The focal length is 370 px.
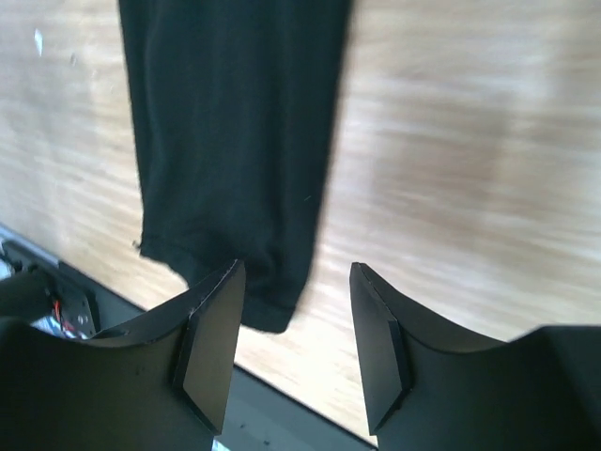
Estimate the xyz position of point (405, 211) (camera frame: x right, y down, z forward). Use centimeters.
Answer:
(4.7, -0.6, 16.8)

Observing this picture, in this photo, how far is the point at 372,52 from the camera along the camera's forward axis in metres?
0.151

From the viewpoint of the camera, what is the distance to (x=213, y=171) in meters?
0.217

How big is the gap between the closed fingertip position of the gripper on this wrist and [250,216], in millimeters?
74

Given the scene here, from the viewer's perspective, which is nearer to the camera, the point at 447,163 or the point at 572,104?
the point at 572,104

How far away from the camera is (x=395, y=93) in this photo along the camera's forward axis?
152mm

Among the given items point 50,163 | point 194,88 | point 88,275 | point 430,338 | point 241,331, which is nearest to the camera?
point 430,338

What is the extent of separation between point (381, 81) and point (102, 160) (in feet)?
0.785

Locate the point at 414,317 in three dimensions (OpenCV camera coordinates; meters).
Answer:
(0.027, 0.022, 0.087)

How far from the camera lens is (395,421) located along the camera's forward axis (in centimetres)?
7.9

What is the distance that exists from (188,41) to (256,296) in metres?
0.151

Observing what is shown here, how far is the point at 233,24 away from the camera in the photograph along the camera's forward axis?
17.4cm

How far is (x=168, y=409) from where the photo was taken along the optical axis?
67 millimetres

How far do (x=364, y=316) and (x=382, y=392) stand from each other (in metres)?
0.028

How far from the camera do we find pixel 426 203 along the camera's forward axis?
16.2cm

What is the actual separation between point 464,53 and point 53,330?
0.542m

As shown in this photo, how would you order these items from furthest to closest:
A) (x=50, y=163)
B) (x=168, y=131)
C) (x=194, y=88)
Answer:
(x=50, y=163)
(x=168, y=131)
(x=194, y=88)

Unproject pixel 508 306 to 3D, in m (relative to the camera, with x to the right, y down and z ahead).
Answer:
(0.089, 0.035, 0.157)

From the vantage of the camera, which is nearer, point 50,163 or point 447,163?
point 447,163

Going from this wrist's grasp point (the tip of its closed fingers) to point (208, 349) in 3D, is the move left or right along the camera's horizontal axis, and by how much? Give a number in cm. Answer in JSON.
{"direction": "left", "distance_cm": 2.1}

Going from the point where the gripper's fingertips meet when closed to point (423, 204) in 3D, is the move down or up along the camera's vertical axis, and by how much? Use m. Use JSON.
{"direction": "up", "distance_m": 0.027}

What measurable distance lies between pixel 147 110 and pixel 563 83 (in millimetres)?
218

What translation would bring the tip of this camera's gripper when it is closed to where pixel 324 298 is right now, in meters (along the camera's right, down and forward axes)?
(0.016, 0.025, 0.065)

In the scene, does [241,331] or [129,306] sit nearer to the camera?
[241,331]

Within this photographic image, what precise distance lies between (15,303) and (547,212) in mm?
484

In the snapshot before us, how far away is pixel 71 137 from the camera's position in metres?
0.308

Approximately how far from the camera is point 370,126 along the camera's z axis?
16.3 cm
